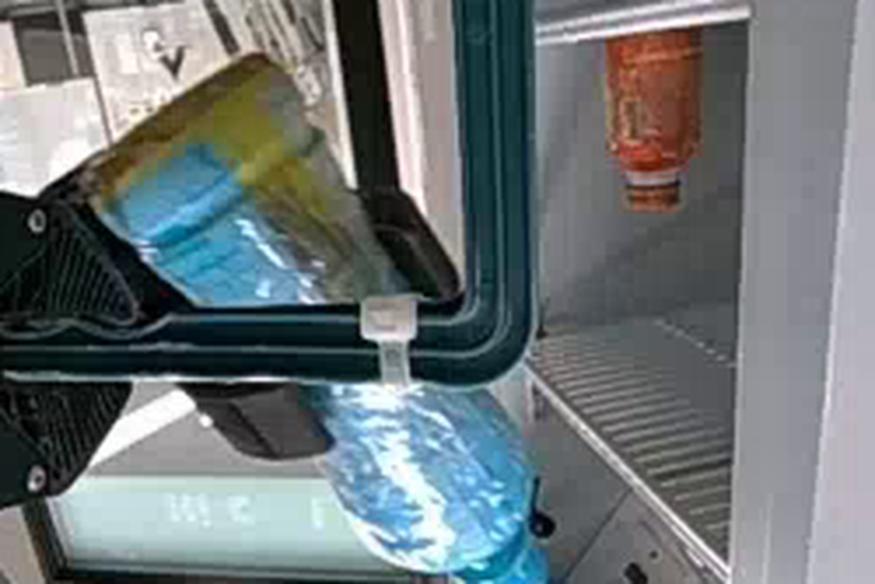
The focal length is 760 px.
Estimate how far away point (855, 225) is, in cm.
20.7
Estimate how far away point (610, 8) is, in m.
0.386
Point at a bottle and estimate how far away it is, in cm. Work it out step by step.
Position in the image: (652, 64)
Endpoints: (610, 120), (698, 120)
Span in the image = 698 − 610 = 88 px
Physical span ≈ 5.9 cm
Distance from the camera = focal length × physical span / span in the image = 760 × 5.9 / 88 = 51.0 cm
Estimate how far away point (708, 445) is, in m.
0.518
